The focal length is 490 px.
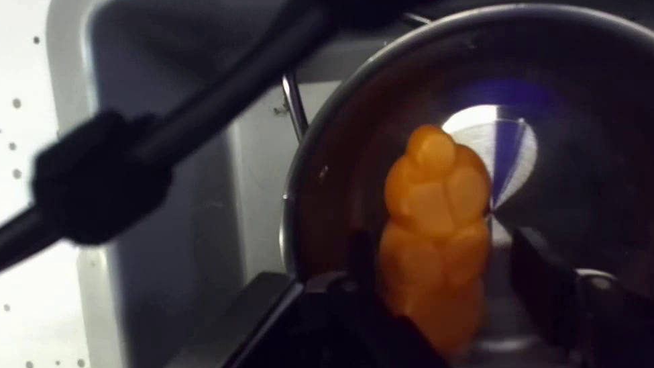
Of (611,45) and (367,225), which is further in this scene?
(367,225)

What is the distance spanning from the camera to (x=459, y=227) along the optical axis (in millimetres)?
144

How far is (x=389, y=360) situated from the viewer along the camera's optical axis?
87mm

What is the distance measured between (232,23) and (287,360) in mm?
112

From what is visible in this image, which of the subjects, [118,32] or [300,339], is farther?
[118,32]

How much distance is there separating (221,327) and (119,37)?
10.7 centimetres

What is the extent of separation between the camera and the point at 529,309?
0.150m

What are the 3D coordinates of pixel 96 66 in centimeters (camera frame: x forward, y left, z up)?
(16.1, 7.1, 3.6)

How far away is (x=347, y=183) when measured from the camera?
6.89 inches

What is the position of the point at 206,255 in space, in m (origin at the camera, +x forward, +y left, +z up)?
(0.198, 0.047, -0.028)

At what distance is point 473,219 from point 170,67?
0.120 m

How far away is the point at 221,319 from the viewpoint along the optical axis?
0.110m

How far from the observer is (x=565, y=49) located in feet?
0.441

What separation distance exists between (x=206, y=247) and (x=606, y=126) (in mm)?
151

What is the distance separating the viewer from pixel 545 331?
0.137m

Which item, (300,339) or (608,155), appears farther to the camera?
(608,155)

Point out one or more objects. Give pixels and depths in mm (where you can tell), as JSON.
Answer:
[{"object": "silver pot", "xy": [633, 142]}, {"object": "grey sink", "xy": [157, 298], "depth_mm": 178}]

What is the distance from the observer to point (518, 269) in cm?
16.1
